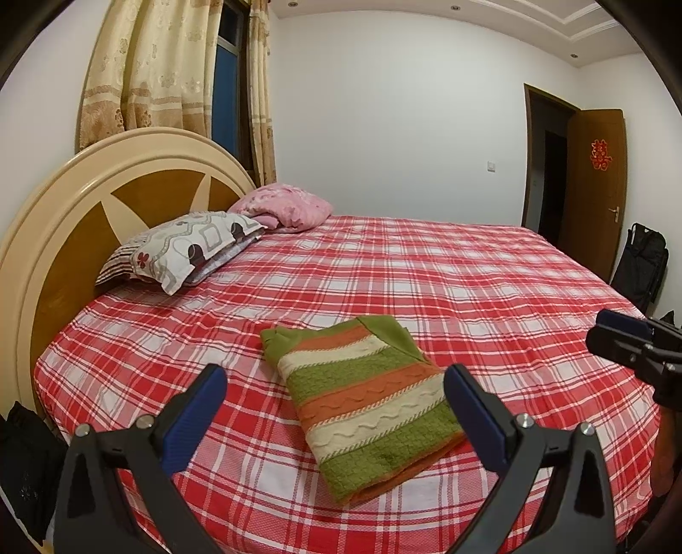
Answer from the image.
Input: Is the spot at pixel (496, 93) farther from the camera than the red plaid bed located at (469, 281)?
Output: Yes
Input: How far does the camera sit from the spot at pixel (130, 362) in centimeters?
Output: About 37.2 centimeters
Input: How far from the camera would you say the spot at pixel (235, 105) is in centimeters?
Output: About 138.5 centimeters
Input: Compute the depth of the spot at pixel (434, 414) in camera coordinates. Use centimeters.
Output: About 27.2 centimeters
